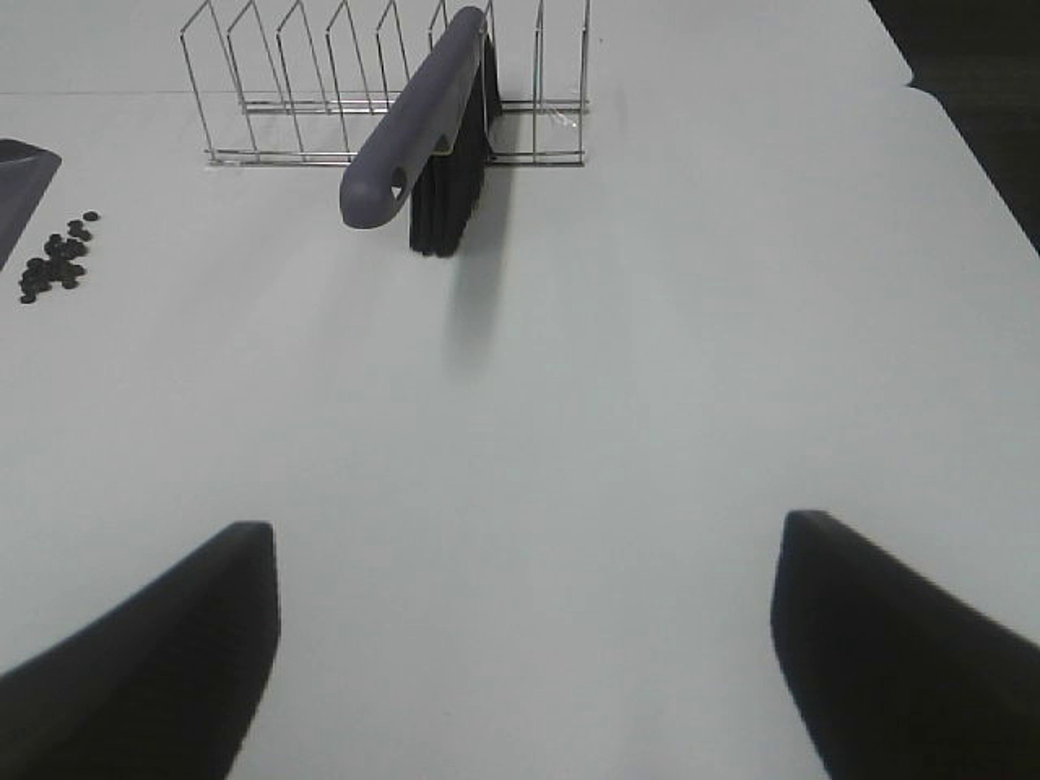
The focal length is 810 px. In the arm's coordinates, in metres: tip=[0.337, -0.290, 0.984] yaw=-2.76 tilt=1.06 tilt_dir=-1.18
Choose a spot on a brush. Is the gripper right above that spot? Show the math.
Brush: at (426, 114)
Where the gripper would land: below the picture
Offset right in the picture ≈ -0.048 m
Offset up in the picture ≈ 0.349 m
Picture right, in the arm's axes = (cos(yaw), sin(yaw)) = (cos(-2.76), sin(-2.76)) = (-0.928, -0.372)
Picture up, in the arm's axes = (-sin(yaw), cos(yaw)) = (0.372, -0.928)
Move = offset right · picture right + offset up · picture up = -0.048 · (-0.928, -0.372) + 0.349 · (0.372, -0.928) = (0.174, -0.306) m
New position = tip + move = (0.337, -0.290) + (0.174, -0.306) = (0.511, -0.596) m
Distance to move = √(0.174² + (-0.306)²) = 0.352 m
Lined up (within 0.02 m)? 0.352 ≥ 0.02, so no
